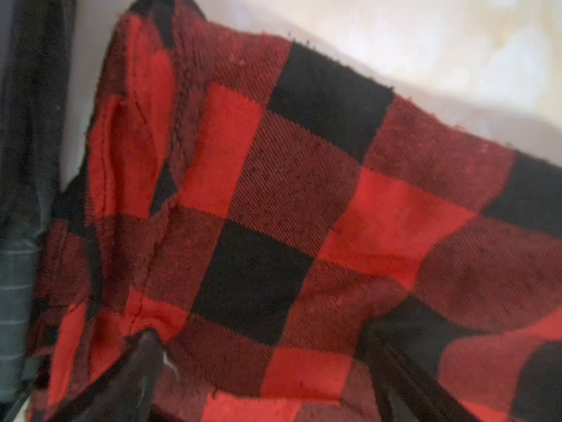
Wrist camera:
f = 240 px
> does the camera sit more than 0.2 m from the surface at (x=382, y=23)
Answer yes or no.
no
> Where along the depth axis is the surface at (x=425, y=320), counting from the camera in m?
0.094 m
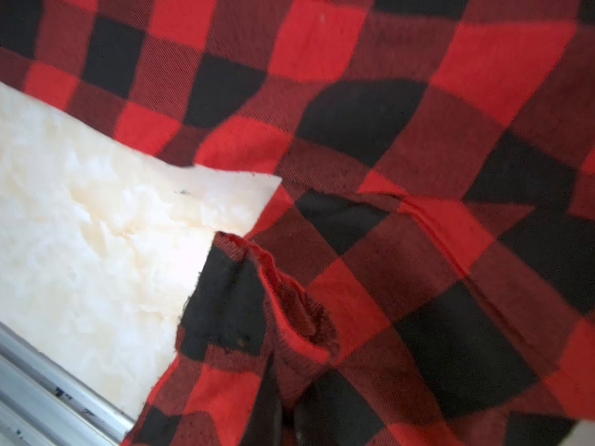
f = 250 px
> does the camera sit more than 0.4 m from the surface at (x=44, y=316)
Answer yes or no.
no
> Where along the depth axis is the surface at (x=498, y=328), counting from the camera in m?
0.116 m
